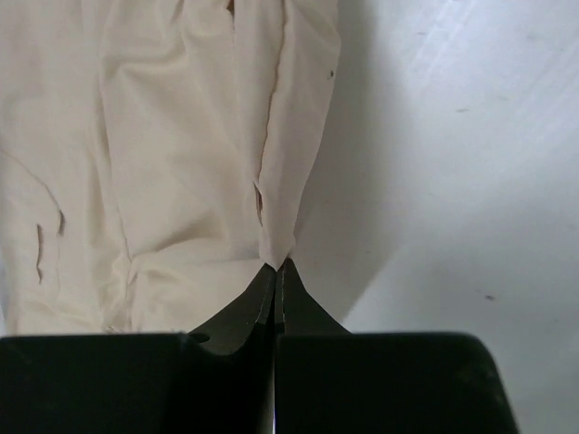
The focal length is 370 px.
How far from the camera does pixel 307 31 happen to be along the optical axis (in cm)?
16.5

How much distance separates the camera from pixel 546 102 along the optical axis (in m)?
0.158

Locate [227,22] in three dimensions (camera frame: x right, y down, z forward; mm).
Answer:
(-35, -110, 207)

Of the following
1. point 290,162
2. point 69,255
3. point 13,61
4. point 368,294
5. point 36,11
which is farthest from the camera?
point 69,255

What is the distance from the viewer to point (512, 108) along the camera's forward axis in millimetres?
166

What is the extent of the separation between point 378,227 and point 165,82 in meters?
0.172

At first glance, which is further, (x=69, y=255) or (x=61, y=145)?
(x=69, y=255)

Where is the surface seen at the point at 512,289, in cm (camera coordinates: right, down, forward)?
(11.9, 3.9, 19.3)

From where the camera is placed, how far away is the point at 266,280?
0.117 metres

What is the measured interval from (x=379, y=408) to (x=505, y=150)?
17.9 cm

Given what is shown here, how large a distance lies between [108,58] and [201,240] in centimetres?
14.9

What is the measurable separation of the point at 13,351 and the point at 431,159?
192 millimetres

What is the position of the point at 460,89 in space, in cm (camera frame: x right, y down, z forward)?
(8.2, -6.1, 17.4)

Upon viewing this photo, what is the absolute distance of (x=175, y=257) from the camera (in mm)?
284

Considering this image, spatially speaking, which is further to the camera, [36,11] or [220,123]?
[36,11]

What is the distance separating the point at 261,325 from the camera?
8.3cm

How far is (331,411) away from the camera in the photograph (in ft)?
0.096

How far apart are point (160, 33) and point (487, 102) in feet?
0.666

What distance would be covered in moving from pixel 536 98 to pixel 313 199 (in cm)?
12.9

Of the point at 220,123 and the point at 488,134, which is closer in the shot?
the point at 488,134

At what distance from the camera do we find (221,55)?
21.5 centimetres

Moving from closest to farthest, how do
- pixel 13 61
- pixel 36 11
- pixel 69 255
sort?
pixel 36 11
pixel 13 61
pixel 69 255

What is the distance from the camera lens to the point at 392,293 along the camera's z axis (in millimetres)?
233
